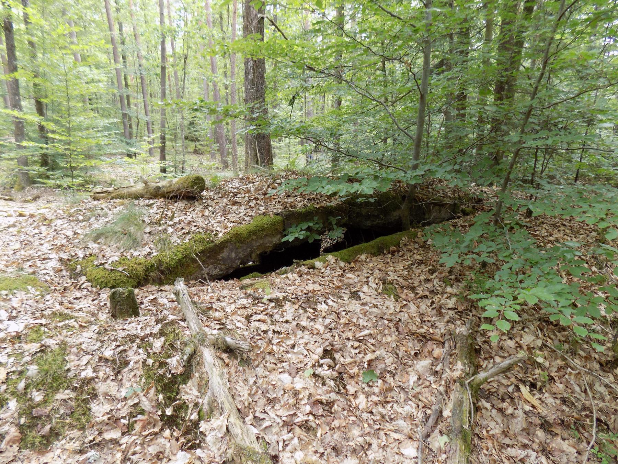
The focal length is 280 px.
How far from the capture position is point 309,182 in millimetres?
4520

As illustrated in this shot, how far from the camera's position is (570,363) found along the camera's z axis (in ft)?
11.7

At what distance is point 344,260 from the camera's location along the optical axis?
516cm

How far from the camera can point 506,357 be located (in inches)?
139

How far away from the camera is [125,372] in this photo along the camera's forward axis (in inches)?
110

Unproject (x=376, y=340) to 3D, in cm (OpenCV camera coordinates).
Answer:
(88, 141, 366)

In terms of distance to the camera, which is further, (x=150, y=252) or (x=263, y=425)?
(x=150, y=252)

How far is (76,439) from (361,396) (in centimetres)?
260

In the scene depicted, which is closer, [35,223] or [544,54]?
[544,54]

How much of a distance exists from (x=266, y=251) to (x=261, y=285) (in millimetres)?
1065

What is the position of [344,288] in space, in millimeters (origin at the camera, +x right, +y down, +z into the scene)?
(567, 901, 4477)

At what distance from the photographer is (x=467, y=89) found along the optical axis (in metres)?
4.93

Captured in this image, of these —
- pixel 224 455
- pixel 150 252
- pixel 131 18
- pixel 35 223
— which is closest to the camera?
pixel 224 455

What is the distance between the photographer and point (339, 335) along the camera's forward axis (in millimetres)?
3682

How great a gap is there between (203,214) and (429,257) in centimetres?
437

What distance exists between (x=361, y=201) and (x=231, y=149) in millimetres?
12087

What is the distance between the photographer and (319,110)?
14.8 metres

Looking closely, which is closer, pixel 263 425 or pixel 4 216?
pixel 263 425

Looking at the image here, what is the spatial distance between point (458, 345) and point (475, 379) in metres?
0.43

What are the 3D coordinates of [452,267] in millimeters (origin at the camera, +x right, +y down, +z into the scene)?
(2470, 617, 4824)

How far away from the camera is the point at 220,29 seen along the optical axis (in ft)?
52.0

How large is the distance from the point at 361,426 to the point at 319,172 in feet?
15.4

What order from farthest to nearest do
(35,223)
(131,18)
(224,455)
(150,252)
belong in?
(131,18) > (35,223) > (150,252) > (224,455)
